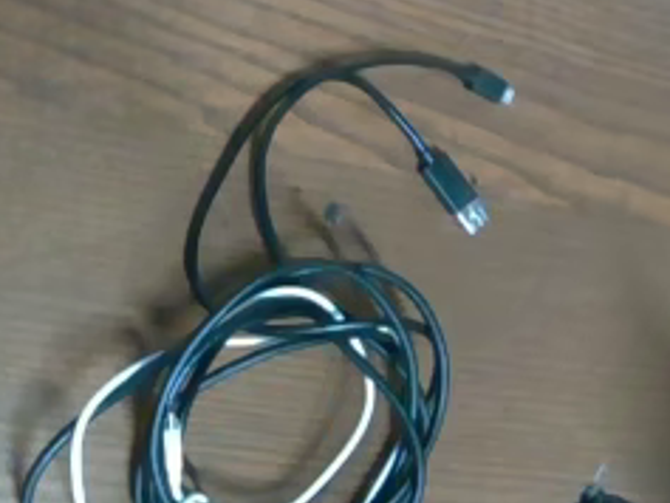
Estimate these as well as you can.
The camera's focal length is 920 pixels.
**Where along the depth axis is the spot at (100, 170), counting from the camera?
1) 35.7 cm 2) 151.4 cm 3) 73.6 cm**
1

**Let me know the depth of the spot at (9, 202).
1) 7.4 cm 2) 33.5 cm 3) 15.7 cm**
2

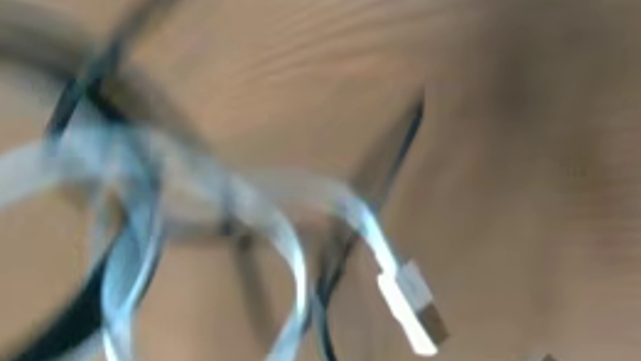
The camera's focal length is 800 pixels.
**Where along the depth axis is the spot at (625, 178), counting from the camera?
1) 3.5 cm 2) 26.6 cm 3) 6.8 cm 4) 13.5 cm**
2

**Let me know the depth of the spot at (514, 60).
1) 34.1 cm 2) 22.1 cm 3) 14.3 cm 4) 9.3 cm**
1

